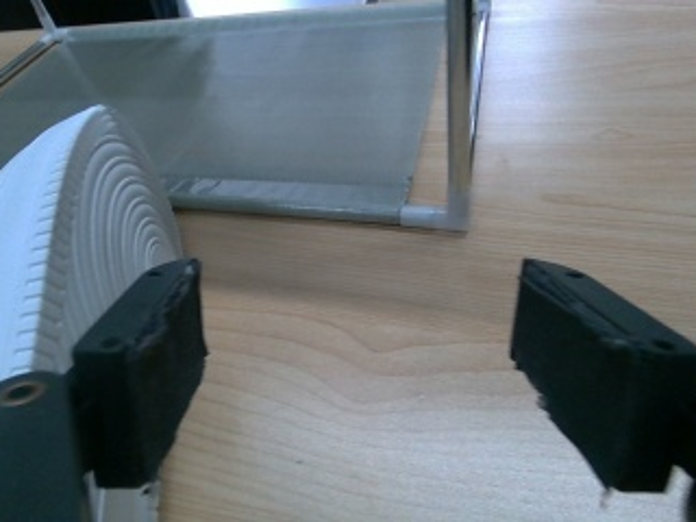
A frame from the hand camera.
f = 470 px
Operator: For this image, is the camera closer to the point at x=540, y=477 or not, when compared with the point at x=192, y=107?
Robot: yep
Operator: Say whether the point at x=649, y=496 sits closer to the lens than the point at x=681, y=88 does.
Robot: yep
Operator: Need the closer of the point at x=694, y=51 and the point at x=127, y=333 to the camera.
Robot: the point at x=127, y=333
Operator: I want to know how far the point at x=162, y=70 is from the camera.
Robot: 422 millimetres
